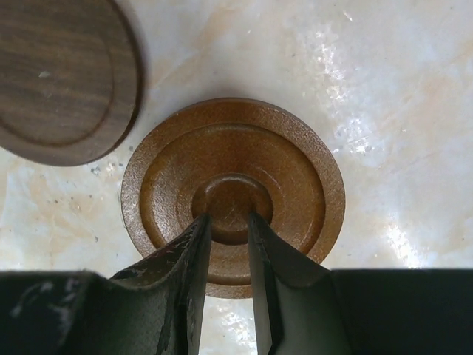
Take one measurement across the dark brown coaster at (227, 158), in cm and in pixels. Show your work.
Physical size ≈ 11.0 cm
Edge pixels: (134, 243), (327, 148)
Size in the image = sqrt((327 - 134)^2 + (243 - 148)^2) = 215 px
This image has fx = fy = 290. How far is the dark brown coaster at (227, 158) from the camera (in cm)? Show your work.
Distance from the camera = focal length * physical size / size in the image = 290 * 11.0 / 215 = 14.8 cm
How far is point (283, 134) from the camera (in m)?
0.132
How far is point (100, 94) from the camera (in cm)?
12.7
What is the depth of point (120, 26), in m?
0.115
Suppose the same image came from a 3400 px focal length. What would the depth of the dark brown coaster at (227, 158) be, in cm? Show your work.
Distance from the camera = focal length * physical size / size in the image = 3400 * 11.0 / 215 = 174.0 cm
